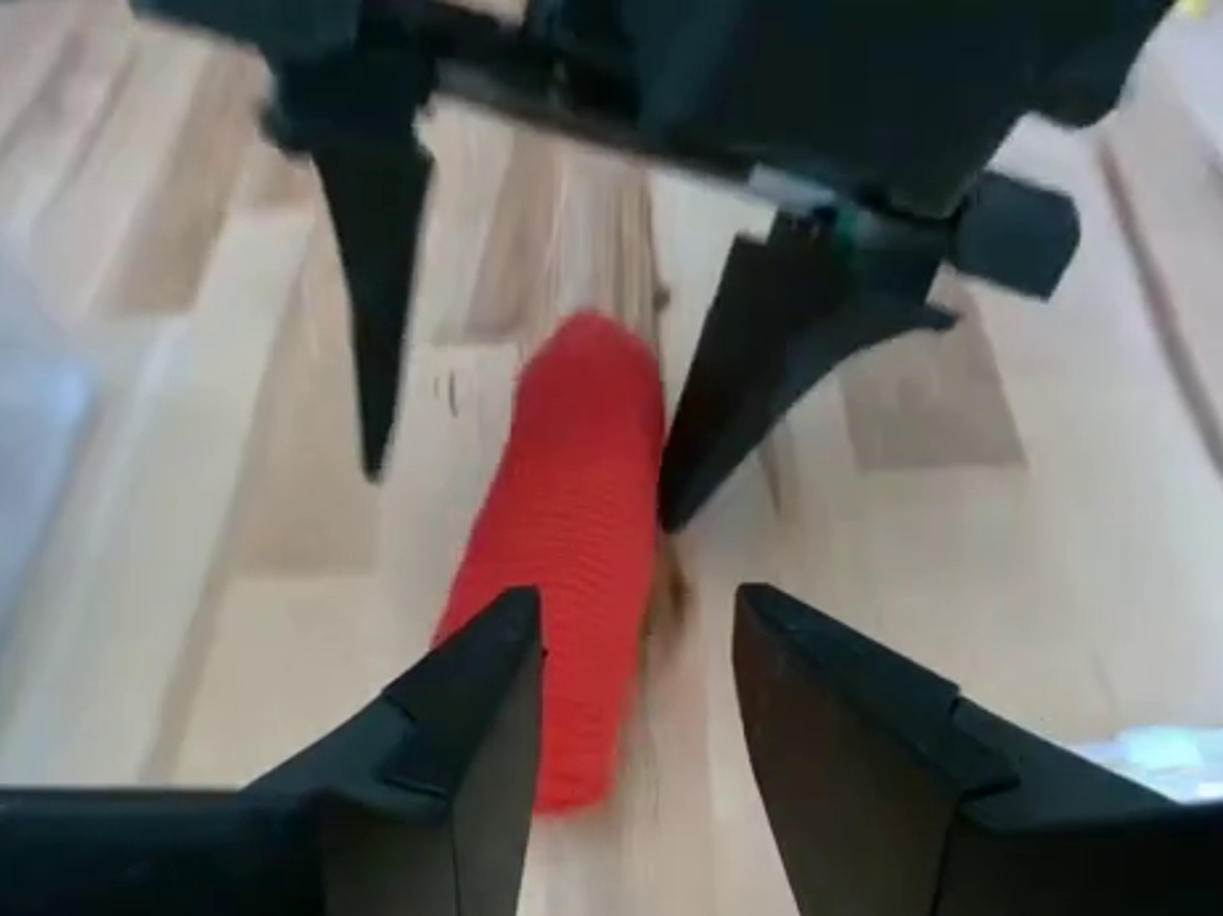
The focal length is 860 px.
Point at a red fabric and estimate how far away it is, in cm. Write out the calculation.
Location: (565, 530)
Endpoints: (470, 545), (650, 577)
Size in the image = sqrt((650 - 470)**2 + (577 - 545)**2) = 183 px
Actual size ~ 4.2 cm
Depth = focal length * actual size / size in the image = 860 * 4.2 / 183 = 19.7 cm
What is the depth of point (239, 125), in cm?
38.0
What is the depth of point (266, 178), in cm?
35.5
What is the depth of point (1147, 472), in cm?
22.1
